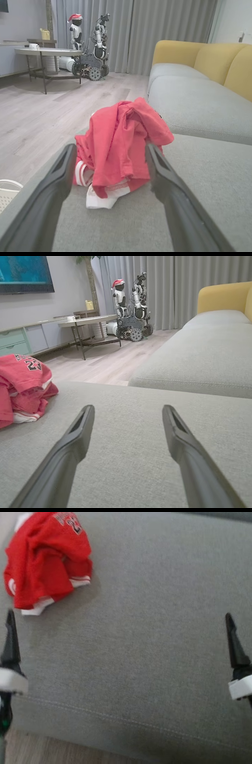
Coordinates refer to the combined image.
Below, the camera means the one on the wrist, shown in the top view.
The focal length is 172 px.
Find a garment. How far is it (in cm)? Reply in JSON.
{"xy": [118, 147], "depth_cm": 23.5}
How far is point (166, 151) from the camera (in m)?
0.398
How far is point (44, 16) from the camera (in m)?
2.979
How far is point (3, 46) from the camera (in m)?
1.929
